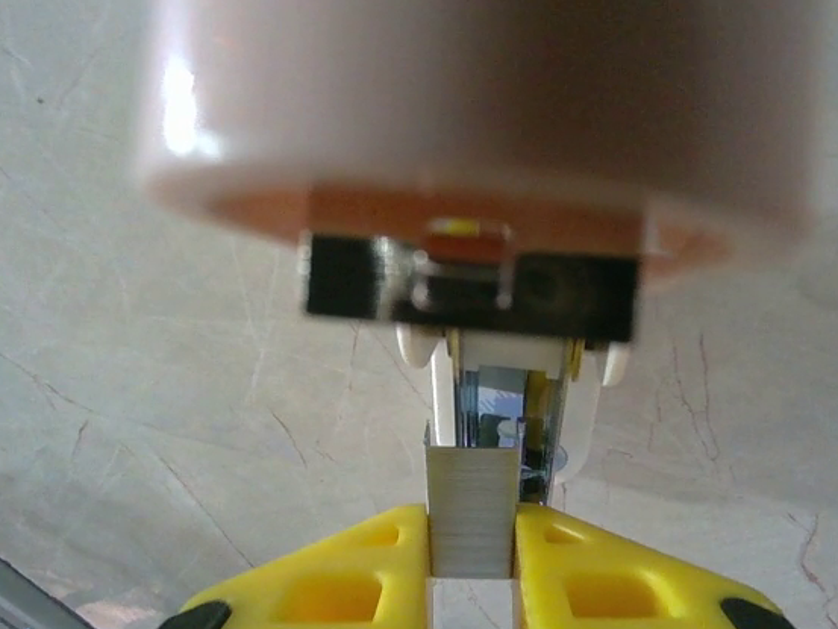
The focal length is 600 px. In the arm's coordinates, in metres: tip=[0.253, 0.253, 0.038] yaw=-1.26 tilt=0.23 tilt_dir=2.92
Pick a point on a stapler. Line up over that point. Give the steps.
Stapler: at (482, 100)
Where the gripper would land: (469, 538)
Gap right in the picture ≈ 0.002 m
Gap up in the picture ≈ 0.068 m
Picture right, in the arm's axes = (cos(yaw), sin(yaw)) = (cos(-1.26), sin(-1.26)) = (0.306, -0.952)
Picture up, in the arm's axes = (-sin(yaw), cos(yaw)) = (0.952, 0.306)
Move = gap right * picture right + gap up * picture up = 0.002 * (0.306, -0.952) + 0.068 * (0.952, 0.306) = (0.065, 0.019) m
Goal = tip + move = (0.253, 0.253) + (0.065, 0.019) = (0.318, 0.272) m
Distance to move = sqrt(0.065^2 + 0.019^2) = 0.068 m
Already lined up (within 0.02 m)? 0.068 >= 0.02, so no
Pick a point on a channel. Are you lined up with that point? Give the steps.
Channel: at (491, 403)
Where the gripper would land: (469, 538)
Gap right in the picture ≈ 0.003 m
Gap up in the picture ≈ 0.021 m
Picture right, in the arm's axes = (cos(yaw), sin(yaw)) = (cos(-1.26), sin(-1.26)) = (0.306, -0.952)
Picture up, in the arm's axes = (-sin(yaw), cos(yaw)) = (0.952, 0.306)
Move = gap right * picture right + gap up * picture up = 0.003 * (0.306, -0.952) + 0.021 * (0.952, 0.306) = (0.021, 0.004) m
Goal = tip + move = (0.253, 0.253) + (0.021, 0.004) = (0.274, 0.257) m
Distance to move = sqrt(0.021^2 + 0.004^2) = 0.021 m
Lined up (within 0.02 m)? 0.021 >= 0.02, so no
